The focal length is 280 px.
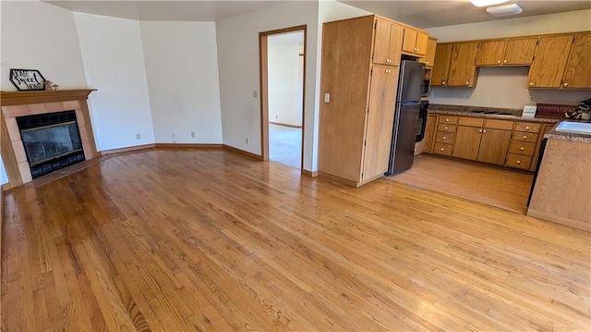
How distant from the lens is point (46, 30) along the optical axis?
398 cm

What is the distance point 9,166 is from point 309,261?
3949 millimetres

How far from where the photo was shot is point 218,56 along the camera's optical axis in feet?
17.4

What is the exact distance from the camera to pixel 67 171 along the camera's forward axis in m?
4.17

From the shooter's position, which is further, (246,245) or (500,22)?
(500,22)

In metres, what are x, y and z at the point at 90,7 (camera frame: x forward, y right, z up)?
(4.16, -3.05, 2.35)

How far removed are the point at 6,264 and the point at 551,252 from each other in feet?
14.2

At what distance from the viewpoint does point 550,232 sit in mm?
2658

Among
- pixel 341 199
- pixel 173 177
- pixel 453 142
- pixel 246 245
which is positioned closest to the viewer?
pixel 246 245

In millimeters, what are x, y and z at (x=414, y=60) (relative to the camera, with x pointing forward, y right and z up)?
(3979, 1686, 1496)

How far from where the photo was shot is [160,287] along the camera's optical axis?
1.89m

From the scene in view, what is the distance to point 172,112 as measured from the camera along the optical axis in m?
5.57

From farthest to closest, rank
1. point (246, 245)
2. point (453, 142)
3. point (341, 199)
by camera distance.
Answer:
point (453, 142), point (341, 199), point (246, 245)

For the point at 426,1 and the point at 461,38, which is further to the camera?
the point at 461,38

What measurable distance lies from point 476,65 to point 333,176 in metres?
3.28

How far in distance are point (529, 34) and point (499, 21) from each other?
0.50 metres

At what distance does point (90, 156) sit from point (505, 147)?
22.7 ft

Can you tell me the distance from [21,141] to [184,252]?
126 inches

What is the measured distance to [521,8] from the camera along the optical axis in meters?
3.91

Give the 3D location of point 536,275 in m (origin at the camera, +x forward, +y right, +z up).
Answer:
(2.07, 1.79, -0.81)

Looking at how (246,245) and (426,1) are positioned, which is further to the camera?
(426,1)

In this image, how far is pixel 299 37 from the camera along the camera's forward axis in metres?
6.62

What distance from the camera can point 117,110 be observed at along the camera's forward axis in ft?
16.9
